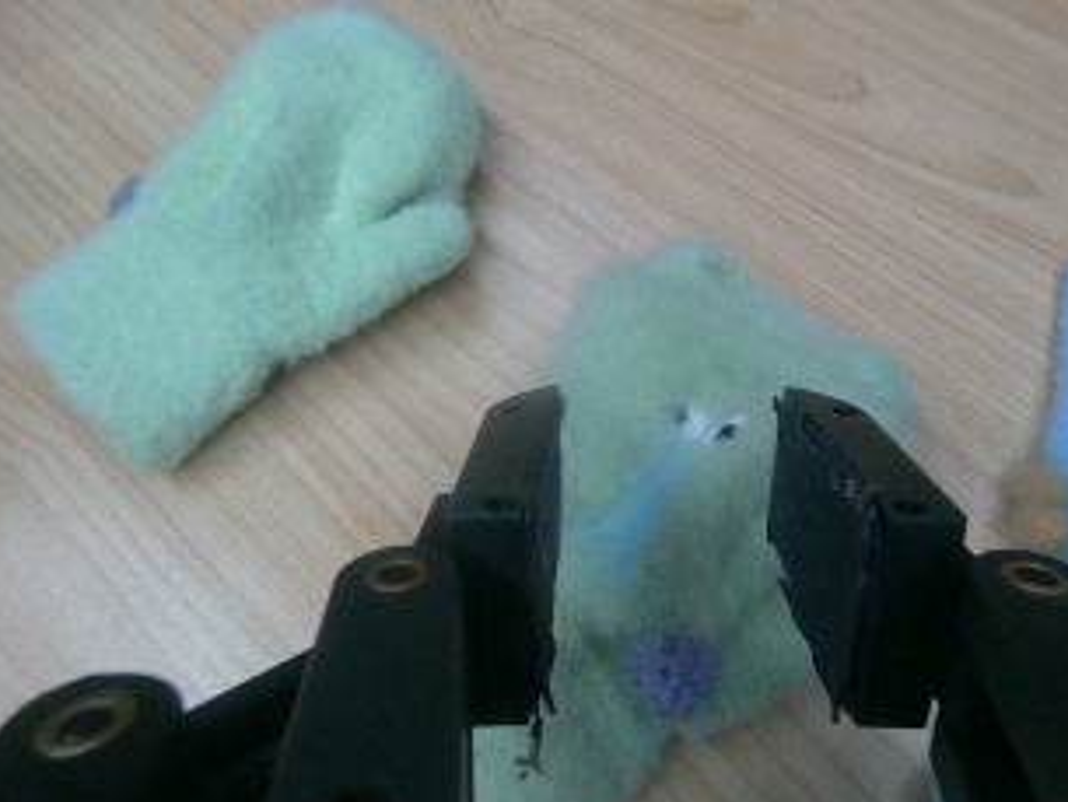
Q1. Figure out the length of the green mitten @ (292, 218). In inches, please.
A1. approx. 4.3 inches

